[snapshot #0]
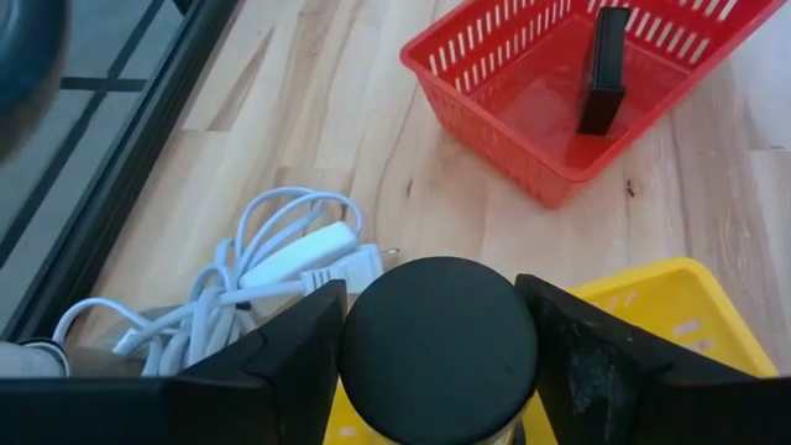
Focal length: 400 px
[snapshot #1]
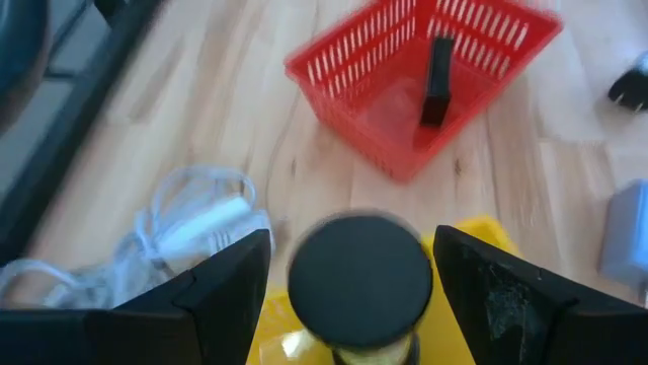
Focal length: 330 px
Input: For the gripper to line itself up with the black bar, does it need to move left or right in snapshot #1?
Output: left
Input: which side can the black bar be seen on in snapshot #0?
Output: right
